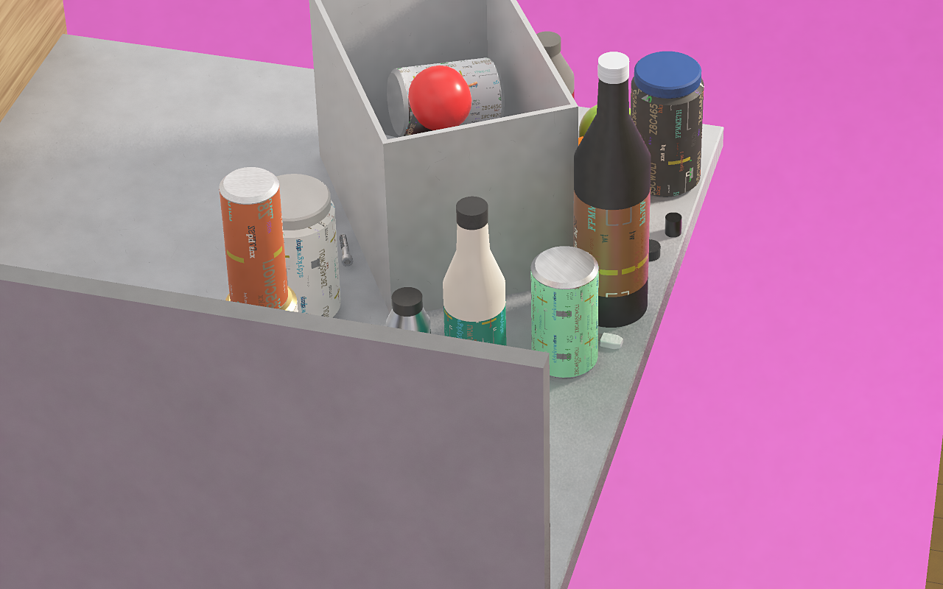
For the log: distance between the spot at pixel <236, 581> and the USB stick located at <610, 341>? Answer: about 0.50 m
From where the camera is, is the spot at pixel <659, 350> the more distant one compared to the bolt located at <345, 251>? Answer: yes
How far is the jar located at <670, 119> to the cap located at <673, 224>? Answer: about 0.11 m
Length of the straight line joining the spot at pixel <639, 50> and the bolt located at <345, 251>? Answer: about 1.99 m
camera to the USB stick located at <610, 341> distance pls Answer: about 2.77 m
